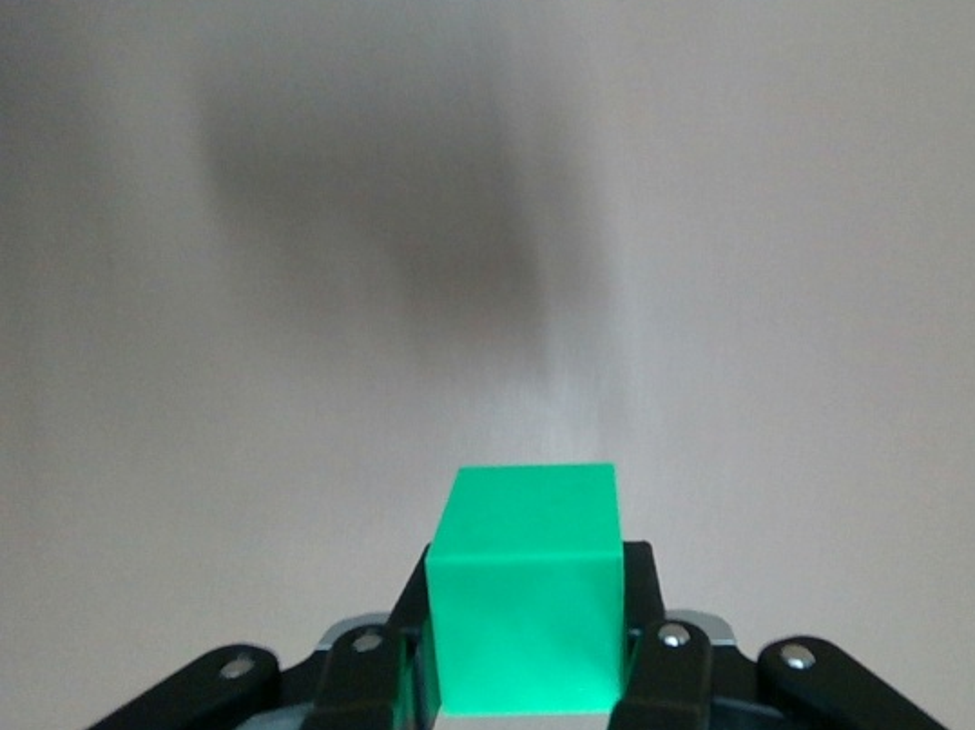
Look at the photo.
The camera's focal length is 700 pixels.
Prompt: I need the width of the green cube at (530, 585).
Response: I'd put it at 0.035 m.

